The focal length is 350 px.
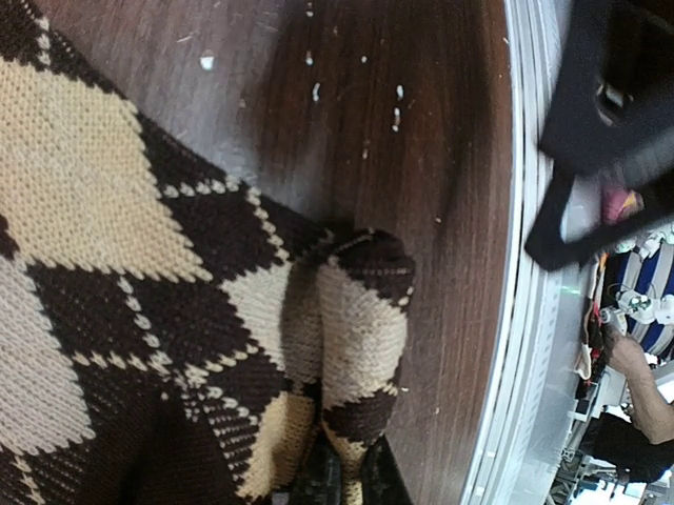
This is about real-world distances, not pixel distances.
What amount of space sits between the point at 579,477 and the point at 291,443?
329.6 centimetres

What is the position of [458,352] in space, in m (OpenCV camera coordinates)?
(0.051, 0.041, 0.154)

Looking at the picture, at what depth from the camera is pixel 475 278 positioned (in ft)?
0.51

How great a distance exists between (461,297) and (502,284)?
49 mm

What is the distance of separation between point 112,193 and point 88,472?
54 mm

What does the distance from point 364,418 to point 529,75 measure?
0.769 ft

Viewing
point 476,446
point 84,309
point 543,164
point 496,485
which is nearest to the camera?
point 84,309

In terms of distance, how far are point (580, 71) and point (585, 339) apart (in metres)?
0.46

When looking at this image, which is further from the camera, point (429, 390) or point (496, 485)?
point (496, 485)

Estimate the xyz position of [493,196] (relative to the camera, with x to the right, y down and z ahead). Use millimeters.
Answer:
(72, -33, 162)

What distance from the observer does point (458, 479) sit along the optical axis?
0.603ft

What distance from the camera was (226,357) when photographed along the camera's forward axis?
6.7 centimetres

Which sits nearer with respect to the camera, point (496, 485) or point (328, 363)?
point (328, 363)

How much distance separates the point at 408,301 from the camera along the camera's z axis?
7.9cm

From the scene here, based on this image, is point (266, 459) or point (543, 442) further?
point (543, 442)

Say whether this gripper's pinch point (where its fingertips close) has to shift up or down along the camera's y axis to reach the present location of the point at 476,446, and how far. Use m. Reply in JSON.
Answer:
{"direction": "down", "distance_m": 0.062}

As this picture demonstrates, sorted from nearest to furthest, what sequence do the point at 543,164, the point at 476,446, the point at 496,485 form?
1. the point at 476,446
2. the point at 543,164
3. the point at 496,485

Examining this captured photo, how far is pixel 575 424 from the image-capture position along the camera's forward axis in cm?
59.3

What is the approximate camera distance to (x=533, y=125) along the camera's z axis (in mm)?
201

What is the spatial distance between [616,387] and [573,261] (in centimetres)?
93.8

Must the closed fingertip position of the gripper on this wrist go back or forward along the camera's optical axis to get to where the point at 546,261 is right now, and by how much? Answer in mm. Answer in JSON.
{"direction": "forward", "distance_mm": 19}

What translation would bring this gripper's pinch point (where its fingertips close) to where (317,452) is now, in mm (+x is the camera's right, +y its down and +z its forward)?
(-8, -7, -15)

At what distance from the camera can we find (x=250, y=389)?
0.233ft

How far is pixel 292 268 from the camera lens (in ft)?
0.26

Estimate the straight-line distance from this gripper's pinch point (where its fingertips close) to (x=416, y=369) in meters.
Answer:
0.05

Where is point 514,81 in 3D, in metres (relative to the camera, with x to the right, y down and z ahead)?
(0.101, -0.109, 0.177)

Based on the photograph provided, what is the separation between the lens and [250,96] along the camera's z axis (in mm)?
73
